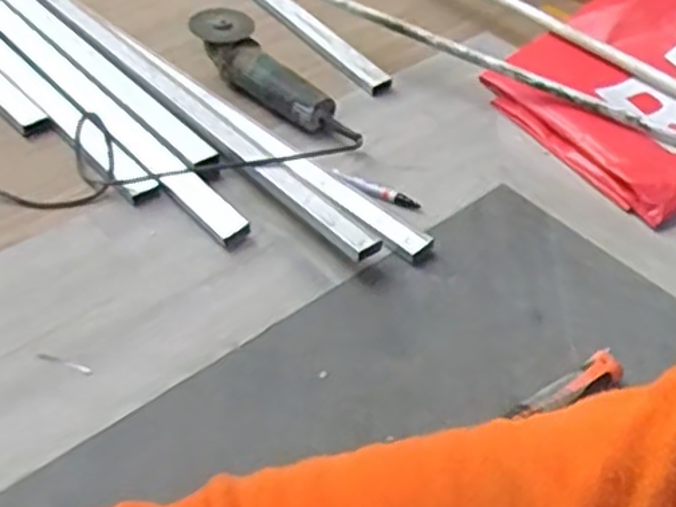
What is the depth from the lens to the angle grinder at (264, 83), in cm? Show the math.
Edge pixels: (215, 7), (349, 140)
Physical size across the line of sight ≈ 28.3 cm
Apparent size = √((349 − 215)² + (140 − 7)²) = 189 px
Focal length ≈ 850 px
Distance = focal length × physical size ÷ apparent size = 850 × 28.3 ÷ 189 = 127.3 cm
